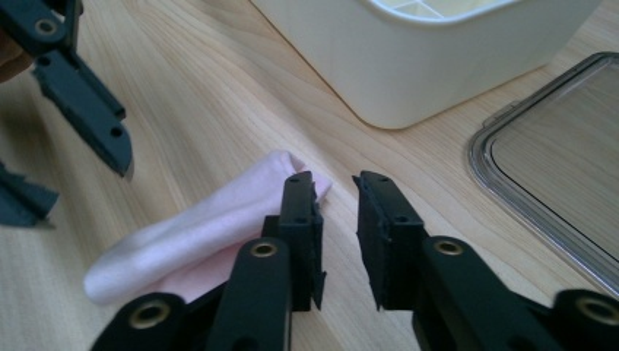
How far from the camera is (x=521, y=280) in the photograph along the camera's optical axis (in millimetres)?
150

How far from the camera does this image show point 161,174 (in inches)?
6.96

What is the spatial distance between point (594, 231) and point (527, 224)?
34 millimetres

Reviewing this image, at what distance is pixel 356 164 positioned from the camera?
0.612 ft

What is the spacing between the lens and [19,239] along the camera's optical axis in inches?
6.02

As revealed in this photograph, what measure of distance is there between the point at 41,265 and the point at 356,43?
18.7 cm

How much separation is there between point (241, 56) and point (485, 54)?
16.5 centimetres

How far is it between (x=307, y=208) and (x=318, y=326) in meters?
0.08

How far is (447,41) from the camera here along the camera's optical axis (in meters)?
0.15

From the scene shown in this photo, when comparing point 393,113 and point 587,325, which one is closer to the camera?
point 587,325

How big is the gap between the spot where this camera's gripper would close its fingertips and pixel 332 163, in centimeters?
7.5

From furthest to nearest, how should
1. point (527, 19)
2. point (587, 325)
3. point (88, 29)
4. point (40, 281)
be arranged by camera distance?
point (88, 29) > point (527, 19) > point (40, 281) > point (587, 325)

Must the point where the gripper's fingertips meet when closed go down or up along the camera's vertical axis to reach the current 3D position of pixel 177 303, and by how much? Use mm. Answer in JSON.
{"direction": "down", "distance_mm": 17}

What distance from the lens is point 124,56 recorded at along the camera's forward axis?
0.779ft

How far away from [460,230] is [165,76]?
0.21 meters

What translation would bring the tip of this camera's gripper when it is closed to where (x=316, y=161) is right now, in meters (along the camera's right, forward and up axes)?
(-0.005, 0.074, 0.015)

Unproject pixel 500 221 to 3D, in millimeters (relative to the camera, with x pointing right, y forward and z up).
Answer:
(102, 168, -25)

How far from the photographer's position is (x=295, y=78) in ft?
0.75

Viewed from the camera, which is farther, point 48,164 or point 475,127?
point 475,127

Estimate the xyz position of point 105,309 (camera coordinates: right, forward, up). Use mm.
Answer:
(-87, 134, -57)

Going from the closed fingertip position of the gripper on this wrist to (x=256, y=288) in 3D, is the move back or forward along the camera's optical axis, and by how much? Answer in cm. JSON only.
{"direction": "back", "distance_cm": 5.6}

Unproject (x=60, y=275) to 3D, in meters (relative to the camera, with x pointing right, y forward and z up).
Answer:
(-0.113, 0.143, -0.046)

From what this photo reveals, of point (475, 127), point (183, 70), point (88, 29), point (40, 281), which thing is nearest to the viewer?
point (40, 281)

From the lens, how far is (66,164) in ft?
0.58

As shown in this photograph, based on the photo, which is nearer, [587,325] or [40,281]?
[587,325]

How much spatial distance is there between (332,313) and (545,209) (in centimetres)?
12.9

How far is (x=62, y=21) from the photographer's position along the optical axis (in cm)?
10.4
